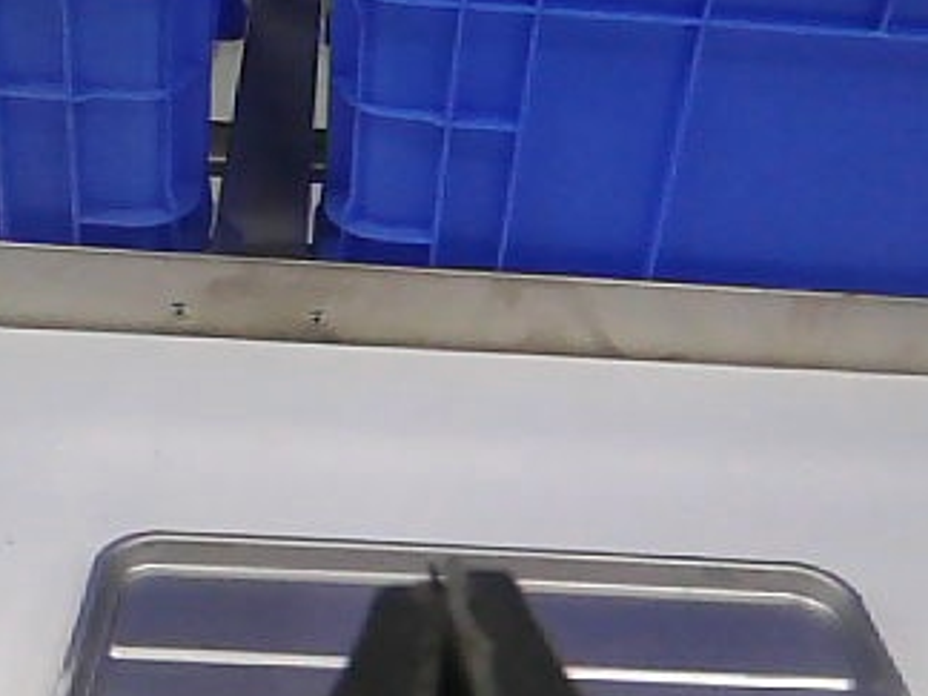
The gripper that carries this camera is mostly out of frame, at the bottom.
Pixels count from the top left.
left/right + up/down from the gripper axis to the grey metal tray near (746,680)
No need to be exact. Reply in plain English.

Move 9 centimetres right and 18 centimetres down.

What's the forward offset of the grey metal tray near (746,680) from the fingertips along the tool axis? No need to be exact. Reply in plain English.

25 centimetres ahead.

